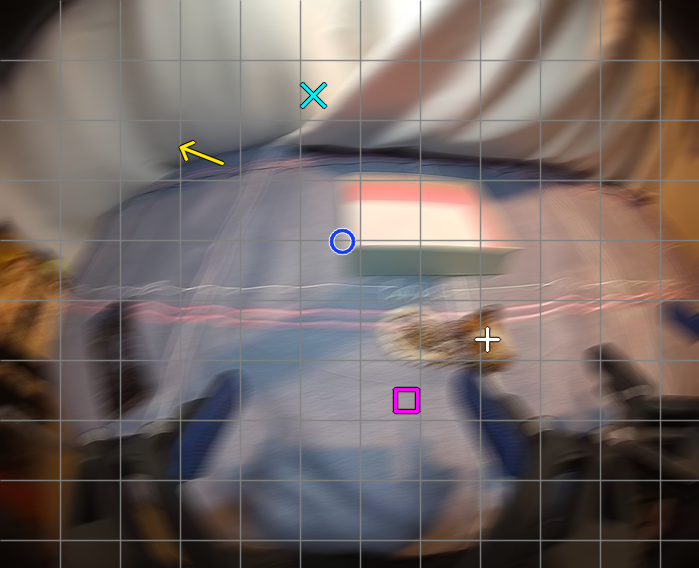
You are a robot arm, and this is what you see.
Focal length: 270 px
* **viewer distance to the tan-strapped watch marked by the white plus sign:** 0.21 m
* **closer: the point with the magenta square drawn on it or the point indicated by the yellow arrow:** the point with the magenta square drawn on it
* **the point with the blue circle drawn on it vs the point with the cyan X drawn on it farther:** the point with the cyan X drawn on it
